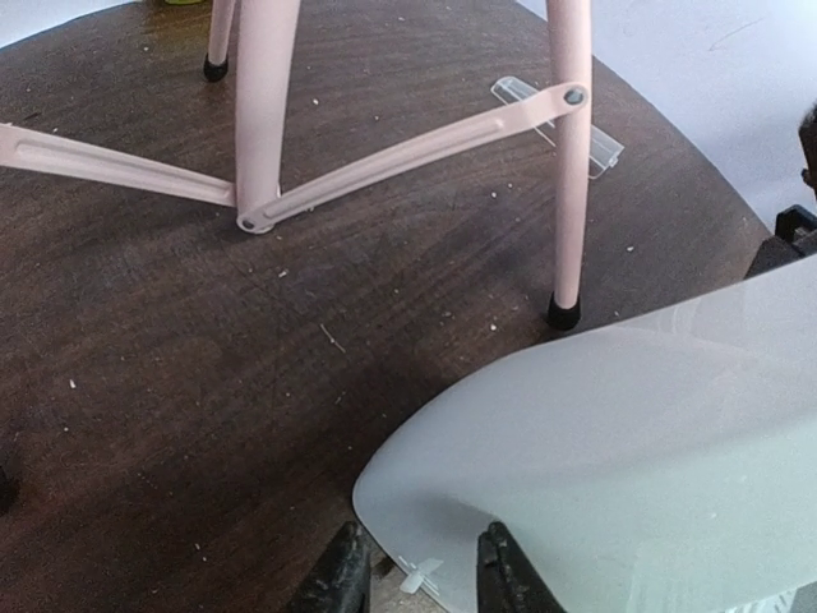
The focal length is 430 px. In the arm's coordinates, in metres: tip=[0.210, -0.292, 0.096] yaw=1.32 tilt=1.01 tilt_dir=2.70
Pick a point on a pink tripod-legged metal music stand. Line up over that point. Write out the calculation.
Pink tripod-legged metal music stand: at (268, 24)
Spot straight below the gripper: (364, 548)
Error right in the image ≈ -0.066 m
Error up in the image ≈ 0.128 m
Image right, in the arm's axes = (cos(yaw), sin(yaw)) = (cos(1.32), sin(1.32)) = (0.248, 0.969)
Image up, in the arm's axes = (-sin(yaw), cos(yaw)) = (-0.969, 0.248)
Move = error right × image right + error up × image up = -0.066 × (0.248, 0.969) + 0.128 × (-0.969, 0.248) = (-0.140, -0.032) m
New position = tip + move = (0.210, -0.292) + (-0.140, -0.032) = (0.070, -0.324) m
Length of the move = √((-0.140)² + (-0.032)²) = 0.144 m
Lined up before the move (within 0.02 m)? 0.144 ≥ 0.02, so no
